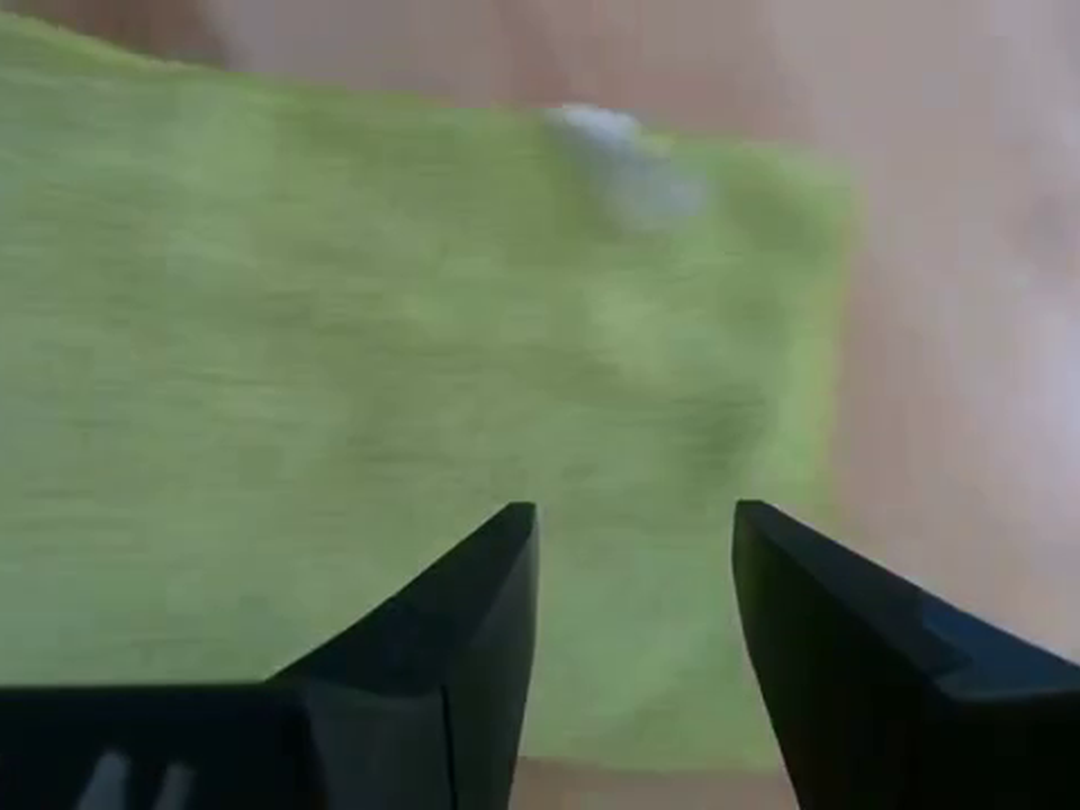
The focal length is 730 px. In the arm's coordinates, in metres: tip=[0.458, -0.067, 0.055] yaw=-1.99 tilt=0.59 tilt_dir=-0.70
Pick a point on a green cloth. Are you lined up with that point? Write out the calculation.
Green cloth: at (259, 316)
Where the gripper would land: (553, 541)
Offset right in the picture: about -0.071 m
Offset up in the picture: about 0.051 m
Picture right, in the arm's axes = (cos(yaw), sin(yaw)) = (cos(-1.99), sin(-1.99)) = (-0.407, -0.913)
Picture up, in the arm's axes = (-sin(yaw), cos(yaw)) = (0.913, -0.407)
Move = offset right * picture right + offset up * picture up = -0.071 * (-0.407, -0.913) + 0.051 * (0.913, -0.407) = (0.075, 0.044) m
Target = tip + move = (0.458, -0.067) + (0.075, 0.044) = (0.533, -0.023) m
Length of the move = sqrt(0.075^2 + 0.044^2) = 0.087 m
Lined up (within 0.02 m)? 0.087 >= 0.02, so no
